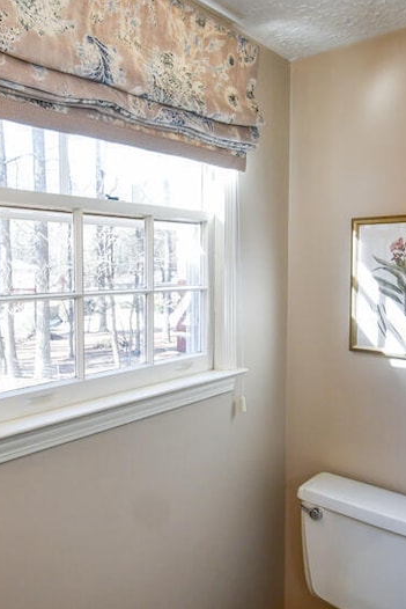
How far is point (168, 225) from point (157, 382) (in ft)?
1.65

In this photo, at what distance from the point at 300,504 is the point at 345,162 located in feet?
4.44

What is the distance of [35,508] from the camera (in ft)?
3.89

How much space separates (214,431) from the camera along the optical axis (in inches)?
67.8

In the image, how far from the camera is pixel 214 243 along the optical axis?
5.71ft

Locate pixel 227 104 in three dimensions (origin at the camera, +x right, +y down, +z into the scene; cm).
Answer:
(7, -61, 157)

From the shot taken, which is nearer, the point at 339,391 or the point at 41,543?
the point at 41,543

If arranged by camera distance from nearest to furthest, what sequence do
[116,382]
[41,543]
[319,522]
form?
[41,543] < [116,382] < [319,522]

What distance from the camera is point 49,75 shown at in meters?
1.10

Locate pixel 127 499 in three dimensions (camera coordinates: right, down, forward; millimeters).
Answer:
(-217, 557, 1415)

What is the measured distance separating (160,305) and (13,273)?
0.53 meters

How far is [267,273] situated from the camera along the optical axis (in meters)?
1.95

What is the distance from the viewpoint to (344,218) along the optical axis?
6.28 feet

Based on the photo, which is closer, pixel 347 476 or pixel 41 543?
pixel 41 543

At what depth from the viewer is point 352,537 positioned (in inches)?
67.1

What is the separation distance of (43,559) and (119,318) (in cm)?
65

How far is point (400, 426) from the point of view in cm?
182

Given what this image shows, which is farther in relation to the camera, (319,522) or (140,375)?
(319,522)

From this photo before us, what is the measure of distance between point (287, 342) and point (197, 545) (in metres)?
0.85

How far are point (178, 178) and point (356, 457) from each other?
3.99 feet

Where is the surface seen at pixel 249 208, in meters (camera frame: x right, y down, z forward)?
(0.16, -0.34, 1.83)

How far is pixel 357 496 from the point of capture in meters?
1.76

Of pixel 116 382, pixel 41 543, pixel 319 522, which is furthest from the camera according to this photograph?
pixel 319 522
